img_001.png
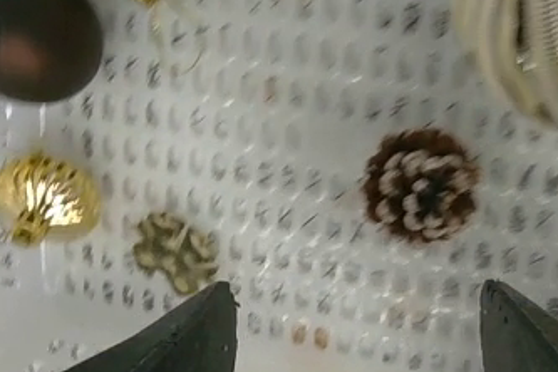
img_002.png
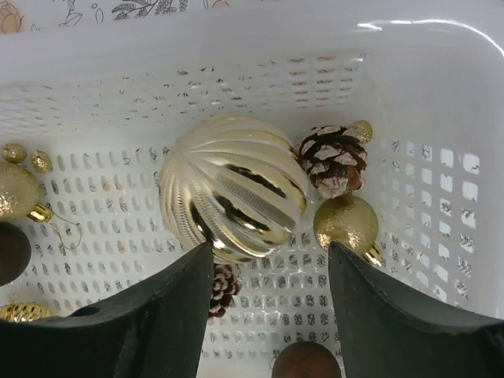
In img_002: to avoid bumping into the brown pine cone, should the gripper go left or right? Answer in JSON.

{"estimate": "left"}

